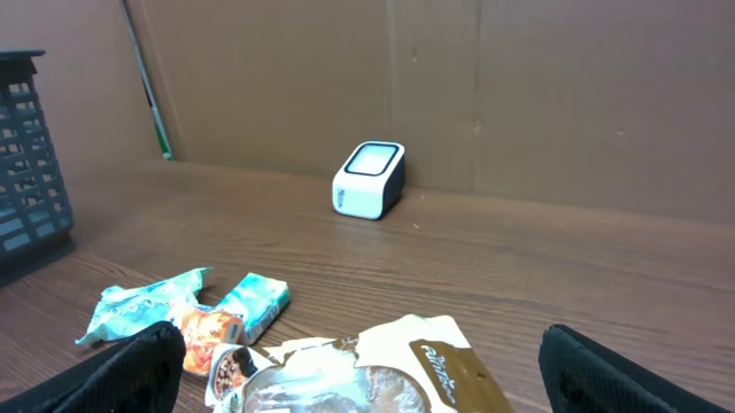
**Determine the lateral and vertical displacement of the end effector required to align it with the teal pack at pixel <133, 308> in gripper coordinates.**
23.7cm to the left, 18.2cm down.

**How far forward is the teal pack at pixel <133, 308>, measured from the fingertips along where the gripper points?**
22.6cm.

